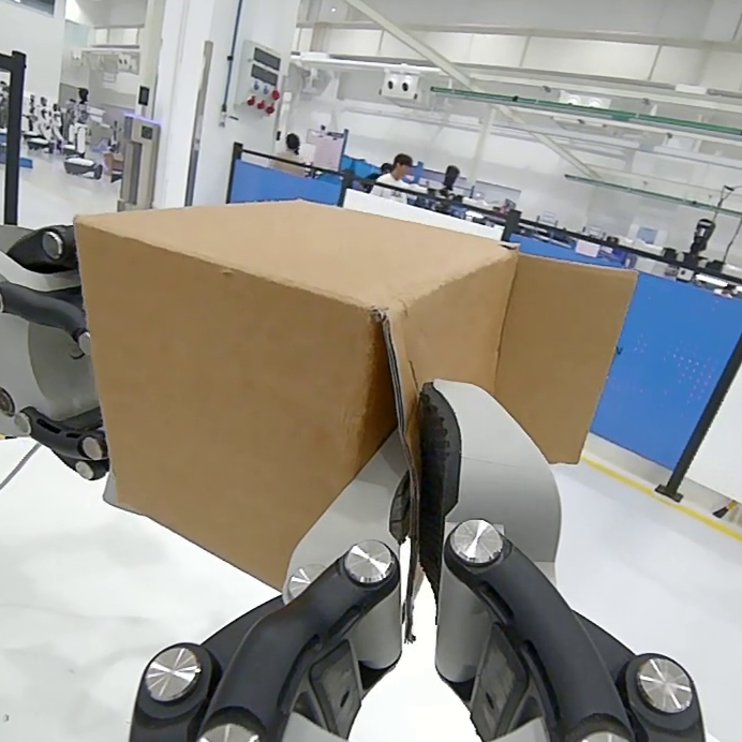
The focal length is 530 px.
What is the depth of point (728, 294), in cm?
250.8
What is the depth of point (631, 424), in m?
2.73
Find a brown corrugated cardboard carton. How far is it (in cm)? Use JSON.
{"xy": [240, 327], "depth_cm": 11.4}
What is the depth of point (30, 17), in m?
4.87
